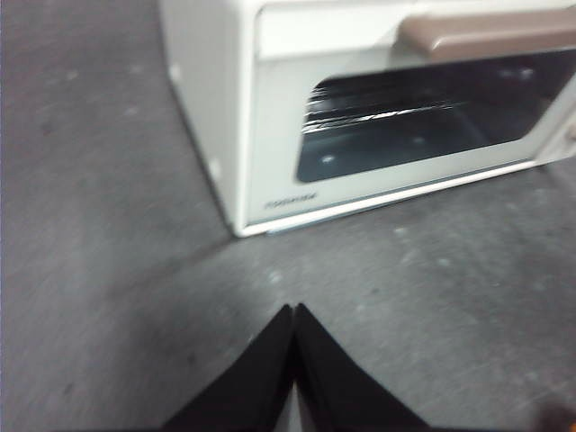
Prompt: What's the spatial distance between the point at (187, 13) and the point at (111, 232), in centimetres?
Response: 17.2

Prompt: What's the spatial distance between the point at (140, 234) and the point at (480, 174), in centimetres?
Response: 30.6

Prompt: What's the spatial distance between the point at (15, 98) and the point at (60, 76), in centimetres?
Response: 5.2

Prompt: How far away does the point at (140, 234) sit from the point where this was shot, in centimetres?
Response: 32.6

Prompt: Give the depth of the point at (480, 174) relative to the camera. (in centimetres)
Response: 38.3

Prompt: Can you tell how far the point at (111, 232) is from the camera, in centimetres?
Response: 32.3

